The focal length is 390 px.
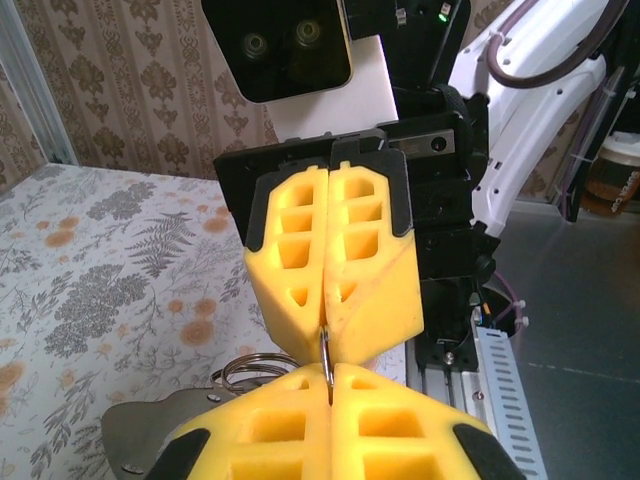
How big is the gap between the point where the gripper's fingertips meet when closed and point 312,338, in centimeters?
1.2

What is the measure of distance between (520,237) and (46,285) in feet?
2.39

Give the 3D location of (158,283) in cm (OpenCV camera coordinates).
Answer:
(-23.0, 6.0, 54.1)

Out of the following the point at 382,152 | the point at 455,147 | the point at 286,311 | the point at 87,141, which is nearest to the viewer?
the point at 286,311

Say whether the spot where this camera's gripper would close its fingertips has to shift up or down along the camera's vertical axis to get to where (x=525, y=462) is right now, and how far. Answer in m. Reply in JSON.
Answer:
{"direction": "down", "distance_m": 0.183}

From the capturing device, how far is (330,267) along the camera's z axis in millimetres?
105

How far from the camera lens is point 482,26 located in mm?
552

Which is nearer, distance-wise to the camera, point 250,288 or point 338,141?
point 338,141

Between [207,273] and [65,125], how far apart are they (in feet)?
1.73

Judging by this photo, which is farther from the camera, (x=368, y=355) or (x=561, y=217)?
(x=561, y=217)

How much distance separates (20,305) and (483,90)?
0.59 m

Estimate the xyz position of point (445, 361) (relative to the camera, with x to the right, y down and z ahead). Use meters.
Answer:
(0.144, 0.142, 0.457)

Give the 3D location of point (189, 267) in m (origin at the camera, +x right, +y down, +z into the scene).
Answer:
(-0.195, 0.039, 0.566)

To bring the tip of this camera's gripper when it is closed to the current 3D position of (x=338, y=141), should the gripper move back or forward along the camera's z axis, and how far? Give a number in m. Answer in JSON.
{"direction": "forward", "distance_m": 0.050}

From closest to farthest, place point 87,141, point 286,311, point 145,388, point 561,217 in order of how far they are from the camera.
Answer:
point 286,311, point 145,388, point 561,217, point 87,141

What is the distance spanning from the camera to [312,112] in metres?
0.16

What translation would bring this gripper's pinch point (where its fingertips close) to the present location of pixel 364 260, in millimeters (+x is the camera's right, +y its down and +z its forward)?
(9, -29, 10)

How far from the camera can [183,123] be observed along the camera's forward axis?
759 millimetres

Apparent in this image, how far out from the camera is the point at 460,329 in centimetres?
48.5

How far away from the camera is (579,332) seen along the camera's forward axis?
50.5 centimetres

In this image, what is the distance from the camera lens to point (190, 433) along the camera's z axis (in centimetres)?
6.4

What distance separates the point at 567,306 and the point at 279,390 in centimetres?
58.4

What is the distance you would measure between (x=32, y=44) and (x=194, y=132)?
12.46 inches

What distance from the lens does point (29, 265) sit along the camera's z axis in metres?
0.56

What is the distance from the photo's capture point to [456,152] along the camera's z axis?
0.508 ft

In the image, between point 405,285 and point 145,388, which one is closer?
point 405,285

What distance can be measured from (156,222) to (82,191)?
18.4 centimetres
